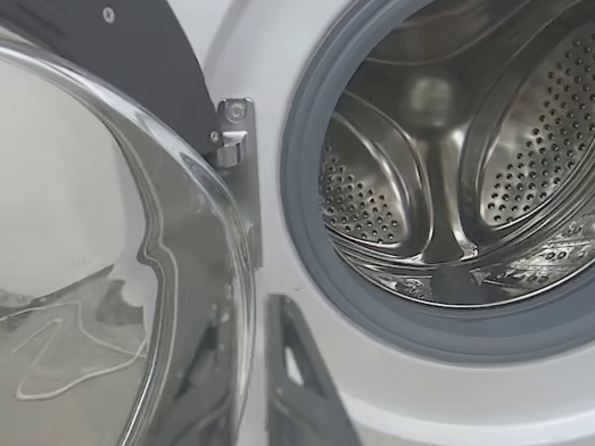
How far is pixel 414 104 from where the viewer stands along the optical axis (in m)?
0.806

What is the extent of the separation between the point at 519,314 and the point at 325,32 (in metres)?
0.300

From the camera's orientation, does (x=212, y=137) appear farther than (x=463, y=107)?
No

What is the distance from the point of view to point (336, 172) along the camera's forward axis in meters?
0.832

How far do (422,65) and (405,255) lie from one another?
11.01 inches

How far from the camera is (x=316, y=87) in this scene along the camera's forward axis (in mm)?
432

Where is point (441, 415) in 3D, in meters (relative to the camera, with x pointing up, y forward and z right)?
(-0.184, 0.525, 0.136)

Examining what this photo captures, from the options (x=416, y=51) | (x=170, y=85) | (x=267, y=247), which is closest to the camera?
(x=170, y=85)

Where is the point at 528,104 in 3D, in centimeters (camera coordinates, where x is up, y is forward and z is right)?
(16.0, 79.8, 31.1)

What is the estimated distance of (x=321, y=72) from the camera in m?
0.428

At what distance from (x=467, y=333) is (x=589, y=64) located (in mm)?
465

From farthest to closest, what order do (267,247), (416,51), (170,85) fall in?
(416,51), (267,247), (170,85)

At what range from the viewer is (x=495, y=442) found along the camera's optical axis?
51.5 cm

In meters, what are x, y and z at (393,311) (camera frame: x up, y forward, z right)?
(-0.080, 0.502, 0.084)

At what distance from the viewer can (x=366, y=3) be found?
0.411 meters

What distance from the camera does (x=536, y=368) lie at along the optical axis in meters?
0.502

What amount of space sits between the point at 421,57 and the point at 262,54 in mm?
408

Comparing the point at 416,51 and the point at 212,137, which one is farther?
the point at 416,51

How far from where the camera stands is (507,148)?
821 millimetres

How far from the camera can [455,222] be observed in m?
0.869

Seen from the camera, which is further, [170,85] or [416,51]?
[416,51]

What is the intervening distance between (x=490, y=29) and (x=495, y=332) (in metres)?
0.436

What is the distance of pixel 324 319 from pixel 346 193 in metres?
0.373
